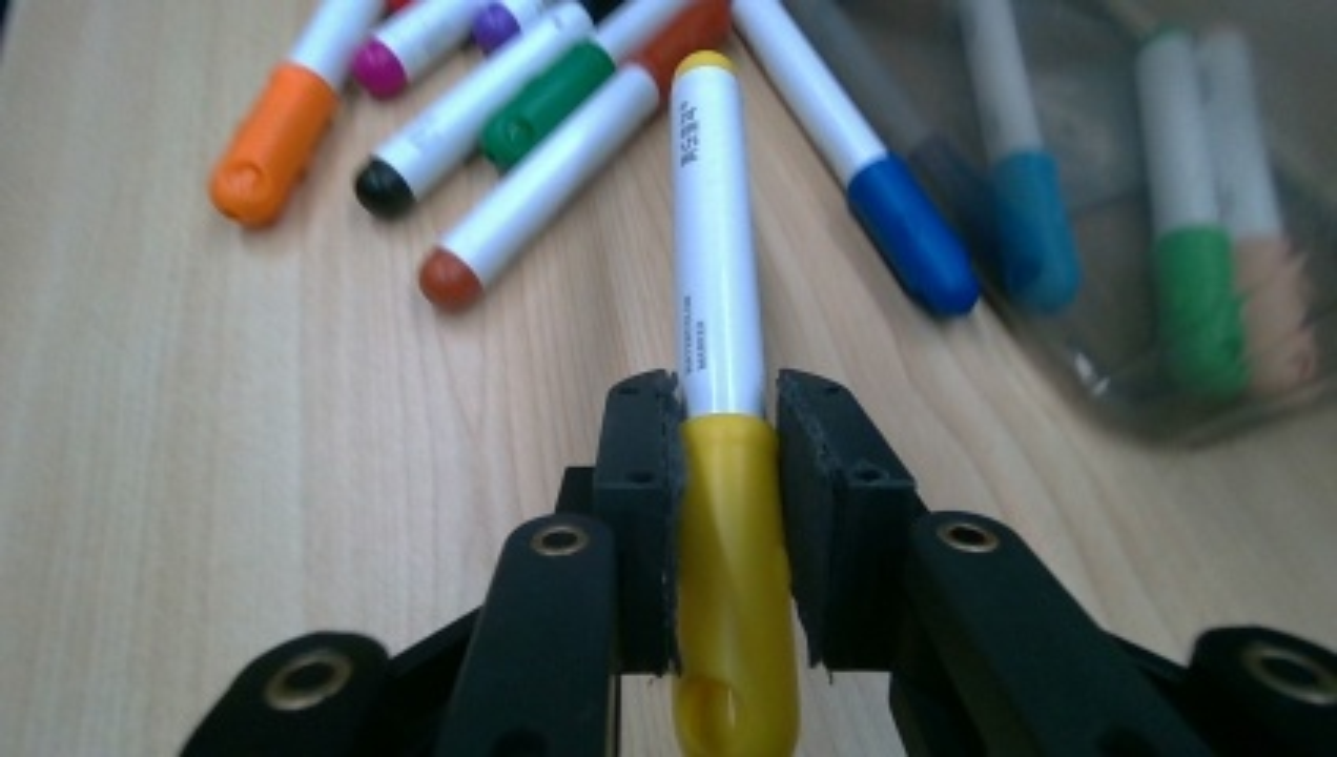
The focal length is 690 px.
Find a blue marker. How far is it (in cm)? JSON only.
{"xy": [922, 250], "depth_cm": 17.4}
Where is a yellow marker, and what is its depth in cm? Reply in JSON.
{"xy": [736, 689], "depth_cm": 8.2}
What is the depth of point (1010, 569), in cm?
6.4
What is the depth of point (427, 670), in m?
0.062
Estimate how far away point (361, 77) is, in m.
0.197
